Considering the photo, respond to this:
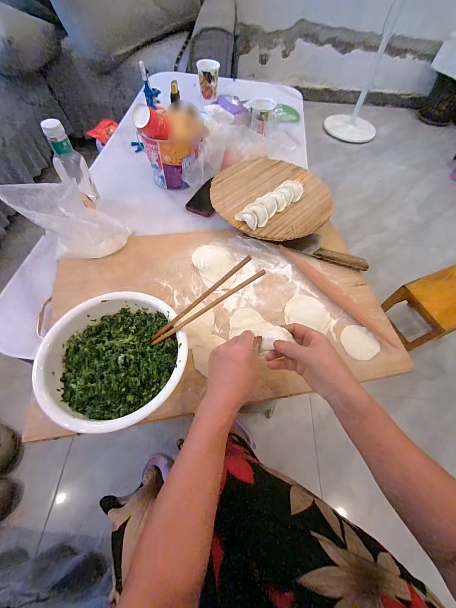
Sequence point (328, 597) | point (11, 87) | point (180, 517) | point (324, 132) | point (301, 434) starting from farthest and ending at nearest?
point (324, 132) → point (11, 87) → point (301, 434) → point (328, 597) → point (180, 517)

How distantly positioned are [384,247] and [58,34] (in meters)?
2.058

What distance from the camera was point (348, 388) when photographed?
33.3 cm

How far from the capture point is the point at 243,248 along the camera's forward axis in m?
0.625

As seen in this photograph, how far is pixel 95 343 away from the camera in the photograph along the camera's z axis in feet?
1.319

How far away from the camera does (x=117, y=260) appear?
59.2 centimetres

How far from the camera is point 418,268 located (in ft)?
4.331

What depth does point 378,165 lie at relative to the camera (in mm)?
1959

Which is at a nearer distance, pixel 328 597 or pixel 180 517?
pixel 180 517

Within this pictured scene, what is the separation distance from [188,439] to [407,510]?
280mm

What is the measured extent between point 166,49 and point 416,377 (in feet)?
7.028

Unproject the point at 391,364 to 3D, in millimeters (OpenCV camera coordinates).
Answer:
(309, 115, 480)

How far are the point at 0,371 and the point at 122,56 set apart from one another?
64.41 inches

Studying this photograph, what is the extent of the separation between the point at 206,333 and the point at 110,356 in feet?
0.566

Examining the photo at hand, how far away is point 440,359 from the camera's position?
1.038 metres

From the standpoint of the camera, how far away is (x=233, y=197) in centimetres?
64.8

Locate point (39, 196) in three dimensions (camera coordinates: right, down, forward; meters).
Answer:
(-0.334, -0.191, 0.450)

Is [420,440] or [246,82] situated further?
[246,82]

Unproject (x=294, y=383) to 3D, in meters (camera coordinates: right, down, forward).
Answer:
(0.118, 0.141, 0.453)

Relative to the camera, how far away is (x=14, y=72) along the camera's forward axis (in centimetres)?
119.6

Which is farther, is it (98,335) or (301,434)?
(301,434)

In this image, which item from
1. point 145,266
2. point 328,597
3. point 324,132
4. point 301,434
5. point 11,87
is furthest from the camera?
point 324,132

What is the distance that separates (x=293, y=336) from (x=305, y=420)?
2.055 feet
